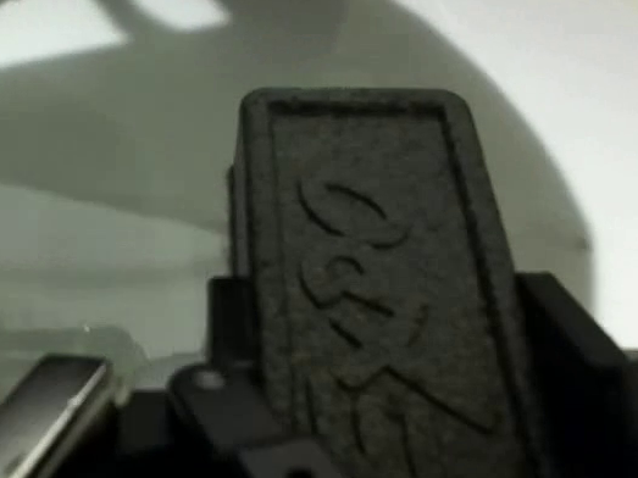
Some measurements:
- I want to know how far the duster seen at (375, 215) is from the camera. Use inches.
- ~6.7 inches
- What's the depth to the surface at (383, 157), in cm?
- ~18.0 centimeters
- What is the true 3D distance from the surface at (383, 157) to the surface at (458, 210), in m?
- ~0.018 meters
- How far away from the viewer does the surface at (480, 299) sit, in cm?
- ~16.0 centimeters
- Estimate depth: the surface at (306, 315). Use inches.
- ~6.1 inches
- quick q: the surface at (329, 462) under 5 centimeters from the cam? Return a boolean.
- false
